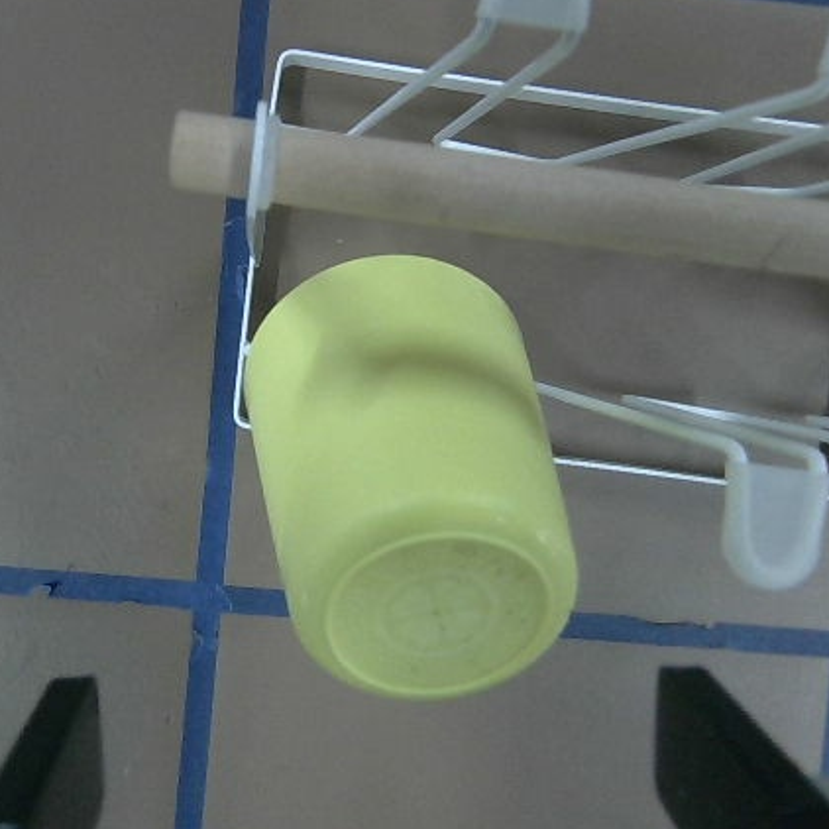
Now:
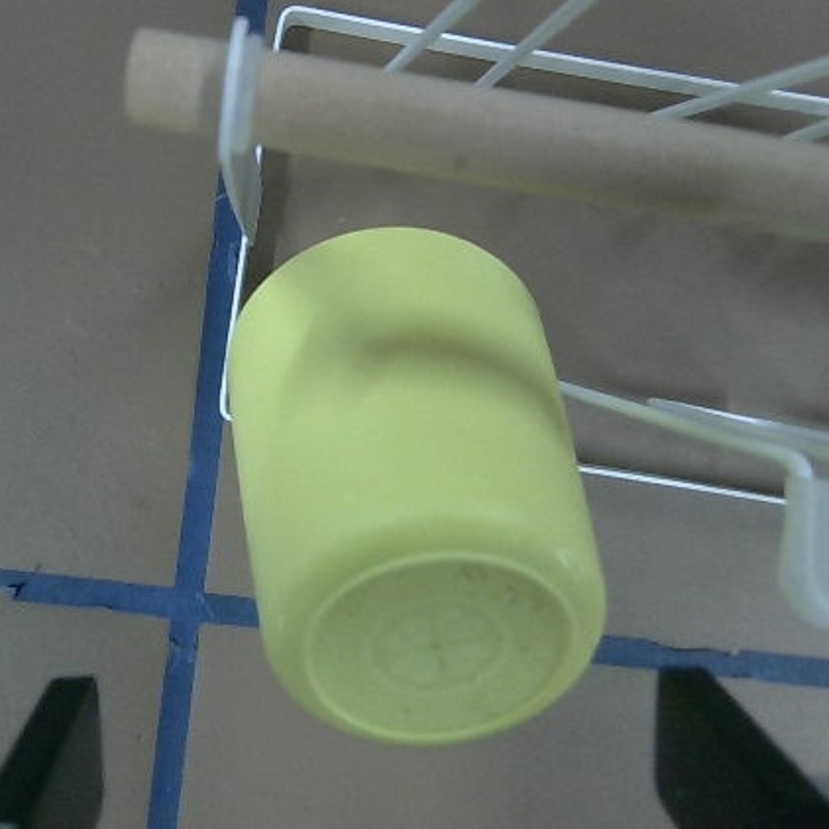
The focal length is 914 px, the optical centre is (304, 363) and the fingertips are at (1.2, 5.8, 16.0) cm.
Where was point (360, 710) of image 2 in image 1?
[374, 670]
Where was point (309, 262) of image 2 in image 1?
[316, 288]
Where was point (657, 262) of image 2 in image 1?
[626, 273]
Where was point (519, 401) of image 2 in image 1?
[501, 404]
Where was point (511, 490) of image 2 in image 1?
[496, 480]
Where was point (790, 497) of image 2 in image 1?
[730, 479]
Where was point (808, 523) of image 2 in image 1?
[744, 501]
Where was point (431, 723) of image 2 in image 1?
[434, 679]
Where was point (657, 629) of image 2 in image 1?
[639, 606]
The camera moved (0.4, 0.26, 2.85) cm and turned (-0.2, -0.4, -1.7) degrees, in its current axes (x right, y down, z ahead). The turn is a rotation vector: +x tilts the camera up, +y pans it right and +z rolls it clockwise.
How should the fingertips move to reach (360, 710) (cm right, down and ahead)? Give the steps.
Match in image 1: (374, 670)
Lens distortion: small
Without the rotation = (374, 670) rotated by (0.2, 0.4, 1.7) degrees = (371, 669)
Parallax in y = 669 - 710 = -41 px
Pixels from centre = 669 - 363 = 306 px
Depth = (focal length * move down - pixels from centre * move ahead) / parallax = (914 * 0.26 - 306 * 2.85) / (-41) = (237.64 - 872.1) / (-41) = -634.46 / (-41) = 15.5 cm
Right of the camera = (x - centre x) * depth / focal length = (360 - 304) * 15.5 / 914 = 0.9 cm
Down from the camera = (y - centre y) * depth / focal length = (710 - 363) * 15.5 / 914 = 5.9 cm
Offset = (right, down, depth) - fingertips = (0.9, 5.9, 15.5) - (1.2, 5.8, 16.0) = (-0.3, 0.1, -0.5) cm
Is that point where the fingertips would close? yes
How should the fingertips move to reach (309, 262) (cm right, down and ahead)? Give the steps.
Match in image 1: (316, 288)
Lens distortion: small
Without the rotation = (316, 288) rotated by (0.2, 0.4, 1.7) degrees = (325, 285)
Parallax in y = 285 - 262 = 23 px
Pixels from centre = 285 - 363 = -78 px
Depth = (focal length * move down - pixels from centre * move ahead) / parallax = (914 * 0.26 - (-78) * 2.85) / 23 = (237.64 - (-222.3)) / 23 = 459.94 / 23 = 20.0 cm
Right of the camera = (x - centre x) * depth / focal length = (309 - 304) * 20.0 / 914 = 0.1 cm
Down from the camera = (y - centre y) * depth / focal length = (262 - 363) * 20.0 / 914 = -2.2 cm
Offset = (right, down, depth) - fingertips = (0.1, -2.2, 20.0) - (1.2, 5.8, 16.0) = (-1.1, -8.0, 4.0) cm
Is that point where the fingertips would close? no
